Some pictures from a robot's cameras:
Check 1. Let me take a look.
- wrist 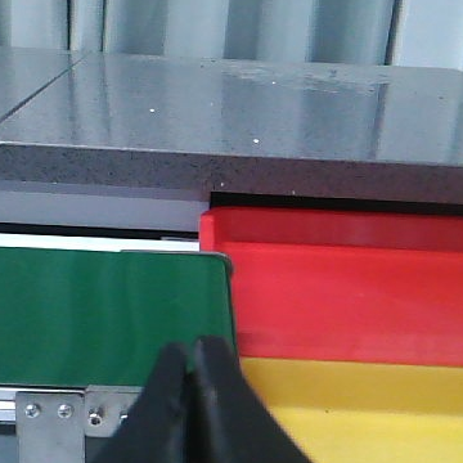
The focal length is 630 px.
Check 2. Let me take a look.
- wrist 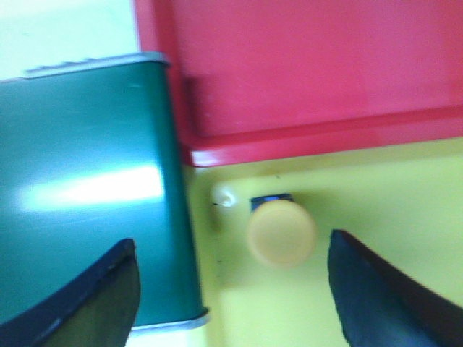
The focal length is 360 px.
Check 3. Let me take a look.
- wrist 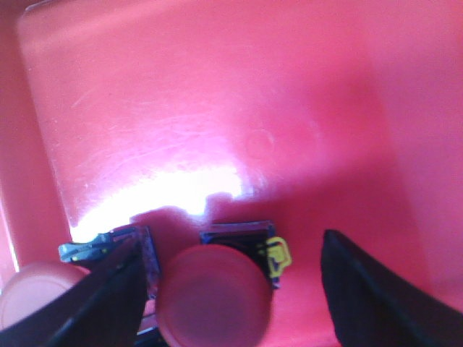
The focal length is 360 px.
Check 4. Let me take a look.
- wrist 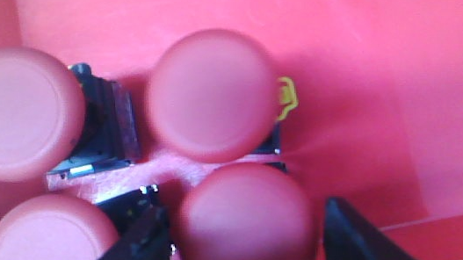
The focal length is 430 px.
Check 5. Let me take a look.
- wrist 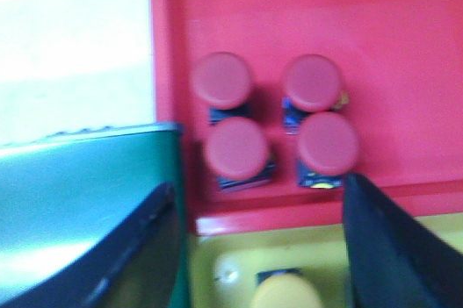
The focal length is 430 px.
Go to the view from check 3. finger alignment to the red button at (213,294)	0.008 m to the left, 0.006 m down
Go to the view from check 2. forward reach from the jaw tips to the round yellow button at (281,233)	0.069 m
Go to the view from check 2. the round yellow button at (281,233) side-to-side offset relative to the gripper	0.025 m to the right
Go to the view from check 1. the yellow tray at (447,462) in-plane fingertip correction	0.143 m to the right, 0.186 m down
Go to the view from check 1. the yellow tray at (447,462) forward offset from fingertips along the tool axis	0.192 m
